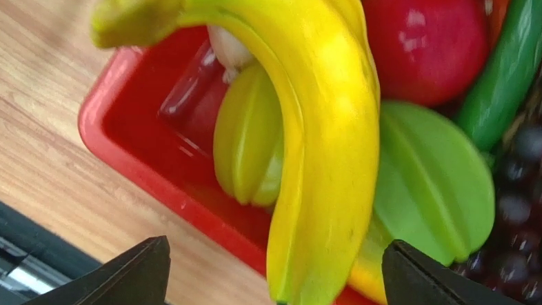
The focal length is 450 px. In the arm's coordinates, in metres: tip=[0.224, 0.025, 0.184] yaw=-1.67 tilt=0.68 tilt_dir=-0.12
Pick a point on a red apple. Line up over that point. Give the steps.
Red apple: at (425, 37)
Where the gripper would land: (273, 199)
Gap right in the picture ≈ 0.078 m
Gap up in the picture ≈ 0.080 m
Picture right, in the arm's axes = (cos(yaw), sin(yaw)) = (cos(-1.67), sin(-1.67)) = (-0.099, -0.995)
Picture up, in the arm's axes = (-sin(yaw), cos(yaw)) = (0.995, -0.099)
Move = gap right × picture right + gap up × picture up = 0.078 × (-0.099, -0.995) + 0.080 × (0.995, -0.099) = (0.072, -0.086) m
Target = tip + move = (0.224, 0.025) + (0.072, -0.086) = (0.296, -0.061) m
Distance to move = √(0.072² + (-0.086)²) = 0.112 m
Lined up to begin with (within 0.02 m)? 0.112 ≥ 0.02, so no
